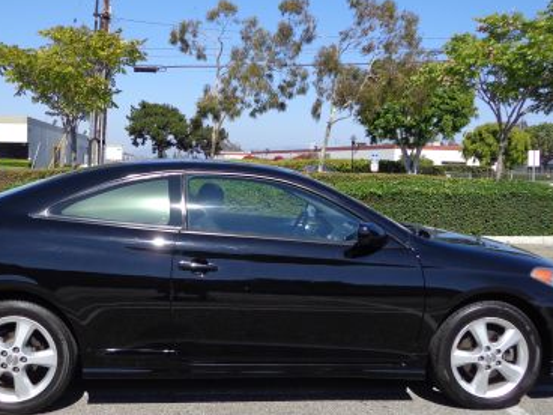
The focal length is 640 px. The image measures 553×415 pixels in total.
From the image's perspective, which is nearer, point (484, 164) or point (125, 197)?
point (125, 197)

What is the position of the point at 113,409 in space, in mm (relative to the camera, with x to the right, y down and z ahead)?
(-993, 1229, 3884)

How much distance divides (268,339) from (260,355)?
113 millimetres

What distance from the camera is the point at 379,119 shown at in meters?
50.9

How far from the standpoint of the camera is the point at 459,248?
4.07 metres

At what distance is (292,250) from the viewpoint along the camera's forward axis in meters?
3.82

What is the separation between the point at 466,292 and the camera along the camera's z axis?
12.9 ft

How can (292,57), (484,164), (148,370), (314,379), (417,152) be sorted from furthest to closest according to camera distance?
(484,164), (417,152), (292,57), (314,379), (148,370)

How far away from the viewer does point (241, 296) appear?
371 cm

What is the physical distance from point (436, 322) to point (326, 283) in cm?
73

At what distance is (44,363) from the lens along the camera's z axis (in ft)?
12.0

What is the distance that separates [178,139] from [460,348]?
244 feet

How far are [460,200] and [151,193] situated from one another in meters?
9.56

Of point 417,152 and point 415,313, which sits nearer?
point 415,313

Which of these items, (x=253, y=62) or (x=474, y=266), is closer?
(x=474, y=266)

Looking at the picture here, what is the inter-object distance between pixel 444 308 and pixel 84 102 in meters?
24.9

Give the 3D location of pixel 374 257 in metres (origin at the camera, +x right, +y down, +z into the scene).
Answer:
(0.59, 0.30, 3.91)

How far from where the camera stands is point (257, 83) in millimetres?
38723

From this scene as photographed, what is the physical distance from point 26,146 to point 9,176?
2725 centimetres

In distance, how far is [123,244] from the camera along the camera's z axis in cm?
371

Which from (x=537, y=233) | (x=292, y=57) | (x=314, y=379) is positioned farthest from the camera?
(x=292, y=57)

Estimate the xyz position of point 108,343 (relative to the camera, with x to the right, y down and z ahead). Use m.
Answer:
(-0.97, 0.79, 3.68)

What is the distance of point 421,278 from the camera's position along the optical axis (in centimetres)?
390
